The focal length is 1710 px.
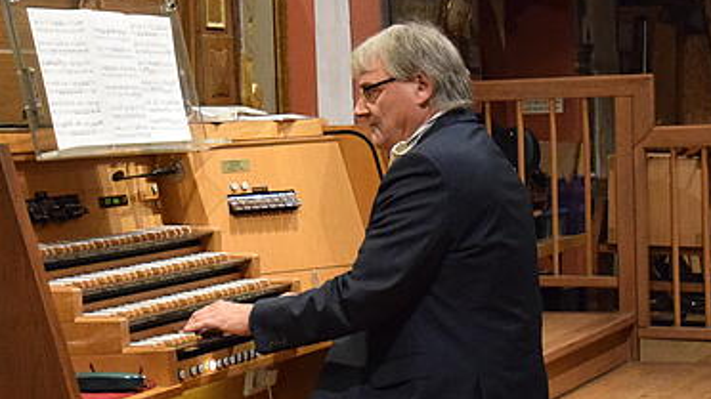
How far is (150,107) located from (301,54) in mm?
1919

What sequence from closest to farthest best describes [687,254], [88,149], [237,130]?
[88,149]
[237,130]
[687,254]

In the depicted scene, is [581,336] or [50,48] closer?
[50,48]

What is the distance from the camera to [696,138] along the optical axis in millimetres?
7198

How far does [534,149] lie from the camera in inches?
358

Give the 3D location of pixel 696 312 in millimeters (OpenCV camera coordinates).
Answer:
(2108, 698, 10631)

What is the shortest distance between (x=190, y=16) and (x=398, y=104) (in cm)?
161

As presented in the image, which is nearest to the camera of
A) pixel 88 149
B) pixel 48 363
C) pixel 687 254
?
pixel 48 363

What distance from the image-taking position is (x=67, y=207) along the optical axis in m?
4.02

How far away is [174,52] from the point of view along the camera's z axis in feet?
14.2

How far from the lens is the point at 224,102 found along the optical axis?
5061 mm

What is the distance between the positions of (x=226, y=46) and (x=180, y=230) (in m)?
0.90

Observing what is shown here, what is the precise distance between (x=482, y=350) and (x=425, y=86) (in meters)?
0.55

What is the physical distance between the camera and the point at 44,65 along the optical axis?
3848 millimetres

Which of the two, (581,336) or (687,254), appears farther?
(687,254)

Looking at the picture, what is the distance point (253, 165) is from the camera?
15.1 feet

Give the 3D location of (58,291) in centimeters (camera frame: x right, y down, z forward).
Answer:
(-62, 19, 356)

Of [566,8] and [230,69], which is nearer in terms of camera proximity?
[230,69]

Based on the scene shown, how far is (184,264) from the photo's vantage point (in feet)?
13.5

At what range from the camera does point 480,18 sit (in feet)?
36.5

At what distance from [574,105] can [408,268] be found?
874cm

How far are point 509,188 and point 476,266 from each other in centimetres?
18

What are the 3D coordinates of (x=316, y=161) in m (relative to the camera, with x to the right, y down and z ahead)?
(-0.11, -0.11, 4.74)
